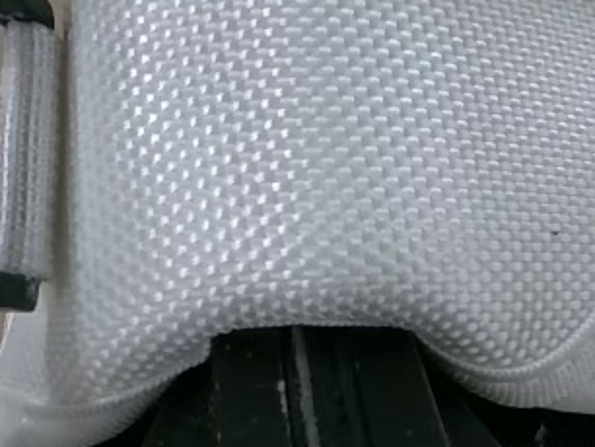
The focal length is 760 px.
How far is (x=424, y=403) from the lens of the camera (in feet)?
0.20

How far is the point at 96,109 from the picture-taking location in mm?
75

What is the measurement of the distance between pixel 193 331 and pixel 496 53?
4.4 centimetres

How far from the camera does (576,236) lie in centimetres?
8.2

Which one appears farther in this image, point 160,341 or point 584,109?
point 584,109

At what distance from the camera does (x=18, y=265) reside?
0.228ft

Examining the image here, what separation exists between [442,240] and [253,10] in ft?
0.09

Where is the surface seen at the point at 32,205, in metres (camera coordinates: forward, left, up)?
(0.072, 0.026, 0.002)

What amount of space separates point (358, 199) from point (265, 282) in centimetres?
1.1

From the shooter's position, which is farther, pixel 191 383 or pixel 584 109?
pixel 584 109

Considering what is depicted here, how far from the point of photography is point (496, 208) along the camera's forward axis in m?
0.07

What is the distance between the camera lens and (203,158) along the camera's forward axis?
0.226 feet

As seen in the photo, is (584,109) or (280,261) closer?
(280,261)

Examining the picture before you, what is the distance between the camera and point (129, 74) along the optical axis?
0.07 metres

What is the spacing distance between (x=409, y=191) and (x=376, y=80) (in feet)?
0.04

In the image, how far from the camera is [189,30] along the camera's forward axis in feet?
0.24

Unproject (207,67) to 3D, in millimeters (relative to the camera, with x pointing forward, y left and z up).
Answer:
(71, 9, 15)

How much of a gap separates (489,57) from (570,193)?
0.055ft

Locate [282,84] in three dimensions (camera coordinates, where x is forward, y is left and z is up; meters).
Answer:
(0.070, 0.002, 0.013)

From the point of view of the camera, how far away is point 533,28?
0.09m
